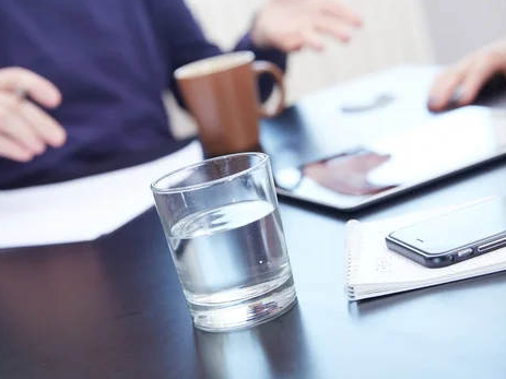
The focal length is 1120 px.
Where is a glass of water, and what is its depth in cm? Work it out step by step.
Pixel: (227, 240)
Edge pixels: (206, 162), (249, 326)
Span in pixels = √((249 − 206)² + (326 − 162)²) = 170 px
Actual span ≈ 10.2 cm
Distance = focal length × actual span ÷ span in pixels = 1120 × 10.2 ÷ 170 = 67.2 cm
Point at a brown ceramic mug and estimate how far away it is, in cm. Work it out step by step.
Pixel: (228, 99)
Edge pixels: (222, 55), (235, 152)
Span in pixels = √((235 − 222)² + (152 − 55)²) = 98 px
Actual span ≈ 8.7 cm
Distance = focal length × actual span ÷ span in pixels = 1120 × 8.7 ÷ 98 = 99.4 cm
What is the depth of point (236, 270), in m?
0.67
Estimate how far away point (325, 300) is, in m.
0.66
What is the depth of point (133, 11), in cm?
135.3
